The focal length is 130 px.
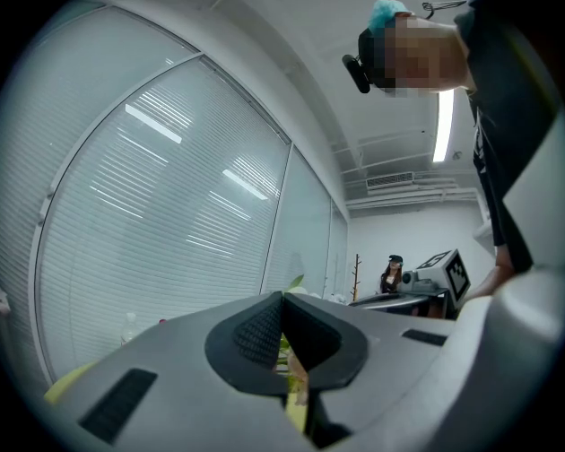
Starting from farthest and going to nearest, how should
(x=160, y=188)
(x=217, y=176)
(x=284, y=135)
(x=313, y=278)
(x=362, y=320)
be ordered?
(x=313, y=278) > (x=284, y=135) > (x=217, y=176) > (x=160, y=188) > (x=362, y=320)

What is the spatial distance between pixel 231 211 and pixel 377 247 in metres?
2.76

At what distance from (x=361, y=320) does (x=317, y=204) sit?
159.0cm

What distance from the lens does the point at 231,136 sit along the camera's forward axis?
2.392ft

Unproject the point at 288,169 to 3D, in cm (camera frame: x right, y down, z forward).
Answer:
(5.2, -49.8, 114.6)

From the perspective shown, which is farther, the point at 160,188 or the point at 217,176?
the point at 217,176

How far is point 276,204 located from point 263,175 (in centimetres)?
23.9

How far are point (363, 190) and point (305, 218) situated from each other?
218.1 cm

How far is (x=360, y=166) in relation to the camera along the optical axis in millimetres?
2179

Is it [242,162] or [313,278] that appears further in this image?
[313,278]

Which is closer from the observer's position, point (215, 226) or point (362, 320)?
point (362, 320)

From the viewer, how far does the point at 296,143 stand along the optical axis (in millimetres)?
1289

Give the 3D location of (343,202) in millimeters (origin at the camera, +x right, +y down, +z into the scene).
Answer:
(1187, -467, 2510)

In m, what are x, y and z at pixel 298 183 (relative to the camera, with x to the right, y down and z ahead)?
(0.154, -0.416, 1.281)

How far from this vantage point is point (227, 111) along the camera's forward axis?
2.289 ft

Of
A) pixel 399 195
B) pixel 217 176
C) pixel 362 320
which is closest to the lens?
pixel 362 320

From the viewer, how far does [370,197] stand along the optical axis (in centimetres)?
239.2

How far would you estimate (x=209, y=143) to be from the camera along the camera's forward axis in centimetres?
61.6

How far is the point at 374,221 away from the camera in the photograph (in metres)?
2.58

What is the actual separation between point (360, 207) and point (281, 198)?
89.53 inches

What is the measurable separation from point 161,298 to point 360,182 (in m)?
3.38

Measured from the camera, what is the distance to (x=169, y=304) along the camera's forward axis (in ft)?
1.41

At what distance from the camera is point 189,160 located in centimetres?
53.9
